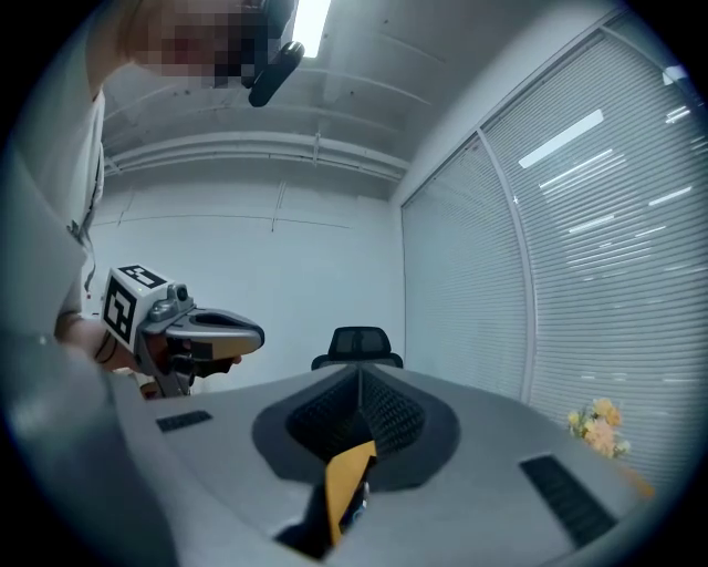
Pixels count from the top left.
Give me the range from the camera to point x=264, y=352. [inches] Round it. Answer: 56 inches
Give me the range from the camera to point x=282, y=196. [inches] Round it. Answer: 66 inches
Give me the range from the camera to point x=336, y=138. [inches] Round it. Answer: 70 inches
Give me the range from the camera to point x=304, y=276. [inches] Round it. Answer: 63 inches
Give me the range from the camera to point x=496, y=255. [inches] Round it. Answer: 29 inches
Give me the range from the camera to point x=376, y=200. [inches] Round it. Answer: 76 inches
